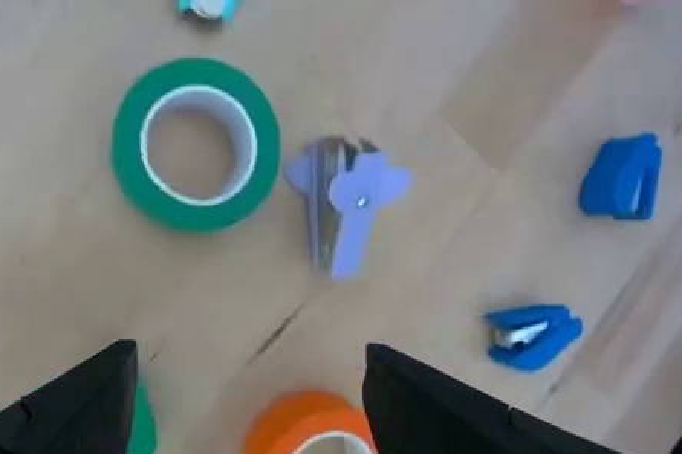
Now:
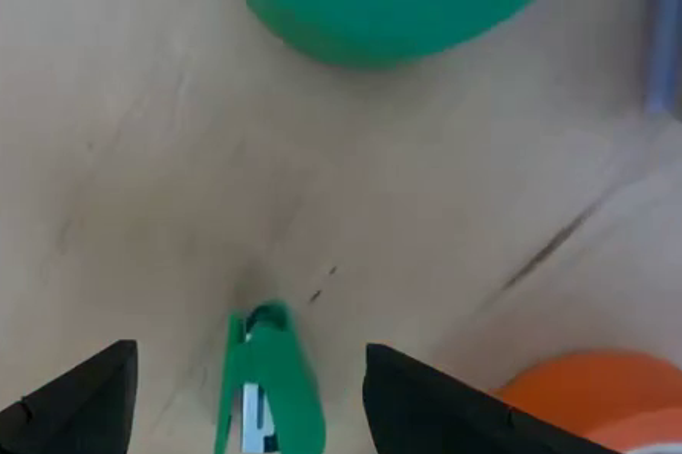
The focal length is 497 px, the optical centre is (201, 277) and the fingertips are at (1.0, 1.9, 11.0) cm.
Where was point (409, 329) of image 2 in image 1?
[207, 378]
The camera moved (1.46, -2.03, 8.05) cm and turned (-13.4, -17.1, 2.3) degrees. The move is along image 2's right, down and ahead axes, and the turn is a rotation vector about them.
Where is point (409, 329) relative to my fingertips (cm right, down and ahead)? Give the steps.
Match in image 1: (207, 378)
Lens distortion: small
With the camera's turn undone = (207, 378) rotated by (13.4, 17.1, -2.3) degrees = (361, 258)
Parallax in y = 258 - 329 = -71 px
Pixels from centre = 258 - 277 = -19 px
Depth = (focal length * move down - pixels from centre * move ahead) / parallax = (497 * (-2.03) - (-19) * 8.05) / (-71) = (-1008.91 - (-152.95)) / (-71) = -855.96 / (-71) = 12.1 cm
Right of the camera = (x - centre x) * depth / focal length = (409 - 201) * 12.1 / 497 = 5.1 cm
Down from the camera = (y - centre y) * depth / focal length = (329 - 277) * 12.1 / 497 = 1.3 cm
From the fingertips = (right, down, depth) - fingertips = (5.1, 1.3, 12.1) - (1.0, 1.9, 11.0) = (4.1, -0.6, 1.1) cm
Between the fingers? maybe
